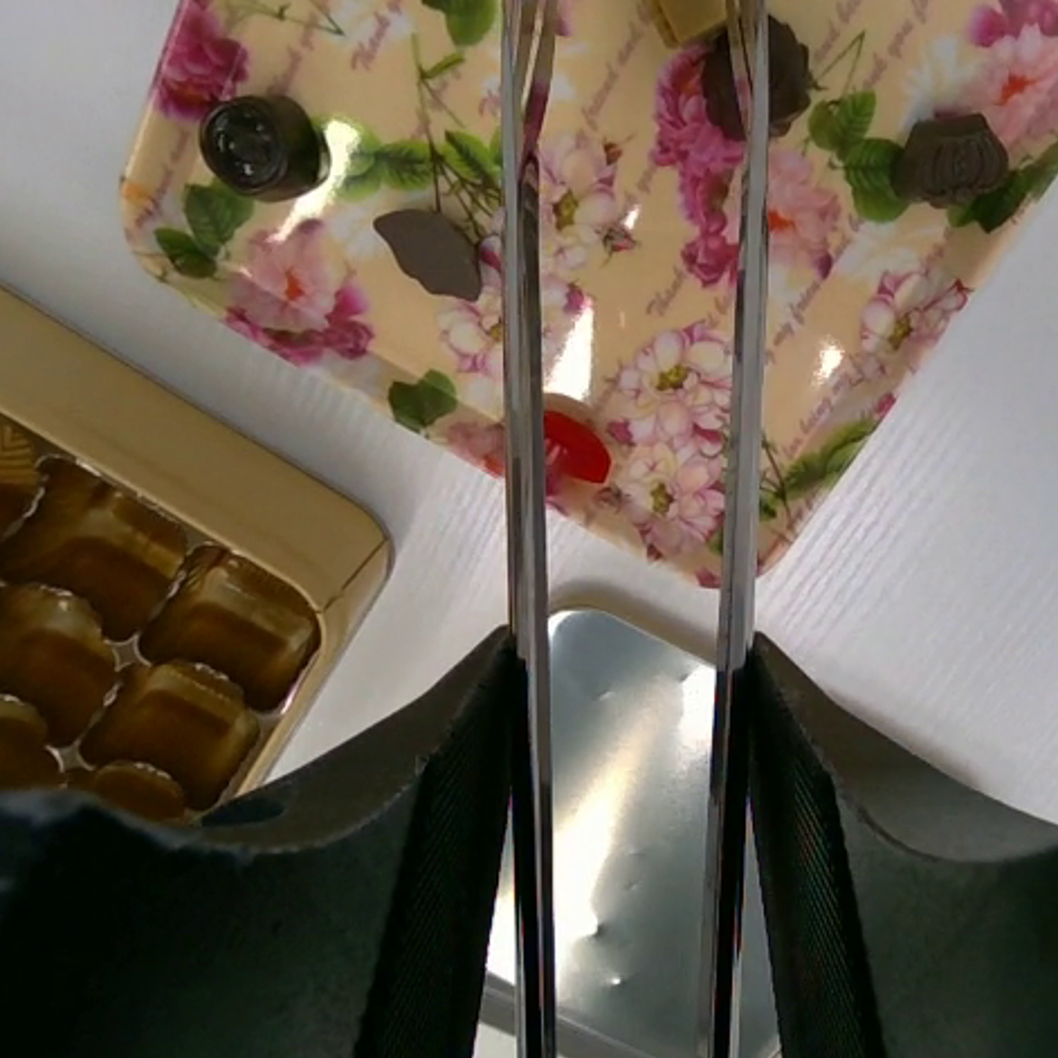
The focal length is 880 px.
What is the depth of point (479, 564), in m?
0.287
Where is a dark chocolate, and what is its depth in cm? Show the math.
Position in the image: (261, 144)
Edge pixels: (201, 149), (322, 149)
Apparent size = 322 - 201 = 121 px
Real size ~ 3.0 cm
Depth = focal length * real size / apparent size = 880 * 3.0 / 121 = 21.8 cm
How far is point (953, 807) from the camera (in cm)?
7.9
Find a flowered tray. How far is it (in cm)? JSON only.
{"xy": [396, 77], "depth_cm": 23.3}
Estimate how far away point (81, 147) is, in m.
0.243
